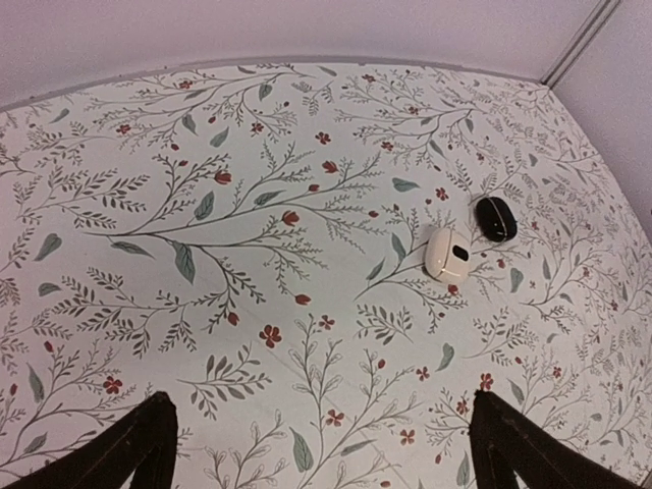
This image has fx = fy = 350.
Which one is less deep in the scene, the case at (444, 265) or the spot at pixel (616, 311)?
The case at (444, 265).

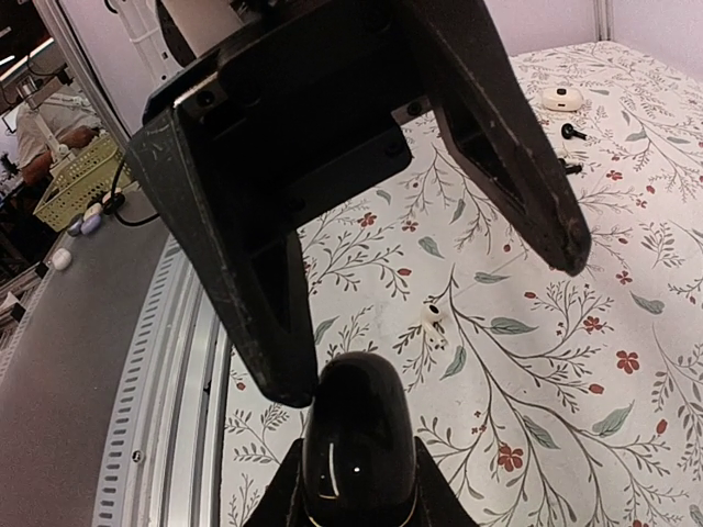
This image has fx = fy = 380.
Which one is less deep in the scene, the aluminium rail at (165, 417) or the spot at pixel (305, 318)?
The spot at pixel (305, 318).

